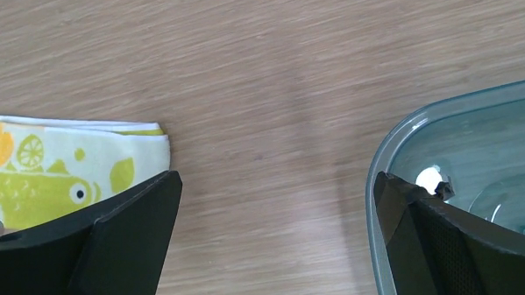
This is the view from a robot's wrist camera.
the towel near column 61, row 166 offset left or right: 25.0 centimetres left
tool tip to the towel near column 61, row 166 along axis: 14.4 centimetres
